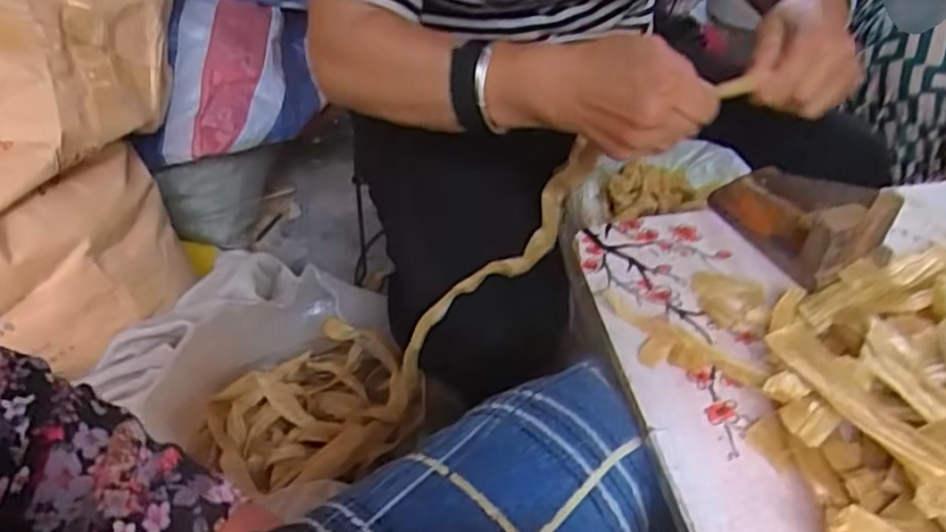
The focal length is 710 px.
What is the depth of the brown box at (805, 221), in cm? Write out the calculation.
Endpoints: (708, 199), (902, 204)
True size ≈ 13.4 cm
Apparent size = √((902 - 708)² + (204 - 199)²) = 194 px
Depth = focal length × true size / apparent size = 710 × 13.4 / 194 = 49.0 cm
